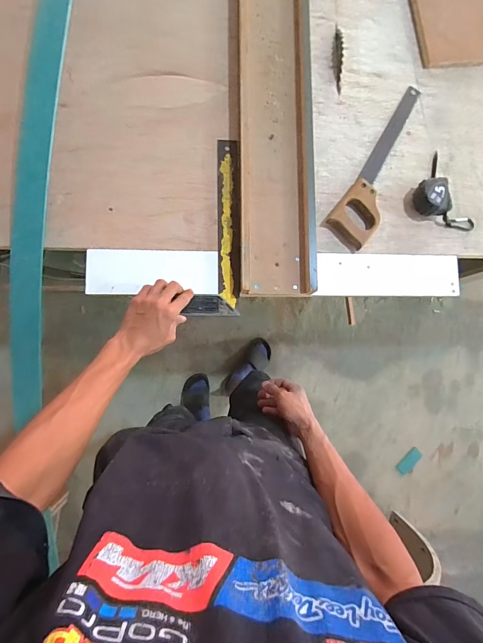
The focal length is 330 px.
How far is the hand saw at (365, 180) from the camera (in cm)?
68.0
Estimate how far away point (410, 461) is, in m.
1.457
